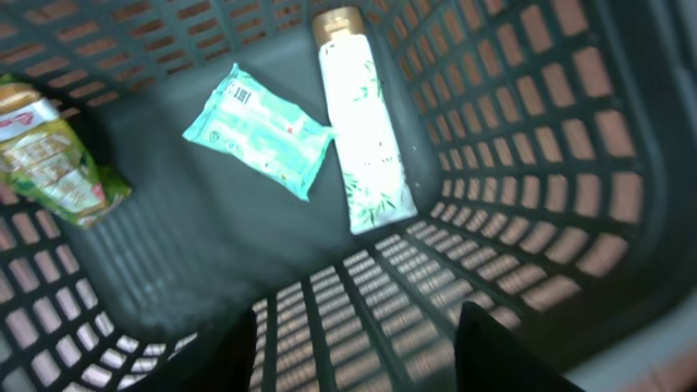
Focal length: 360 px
[request] how much further forward from the jaw tips to the teal flat wipes packet at <256, 131>
Use cm. Tell me briefly.
[reply] Looks like 26 centimeters.
[request] With a tolerance of 5 centimeters, is the gripper pointed at the gold cap at <339, 23>?
[reply] nope
[request] Along the approach direction, how far is the gold cap at <339, 23> past the fingertips? Use cm. Tell me briefly.
[reply] 29 centimeters along the approach axis.
[request] Compute the distance between the fingertips and the green printed pouch at <54, 154>. Use cm. Answer in a sentence.
[reply] The gap is 27 centimeters.
[request] How far must the arm move sideways so the gripper is aligned with the teal flat wipes packet at <256, 131>? Use cm. Tell me briefly.
[reply] Close to 9 centimeters to the left.
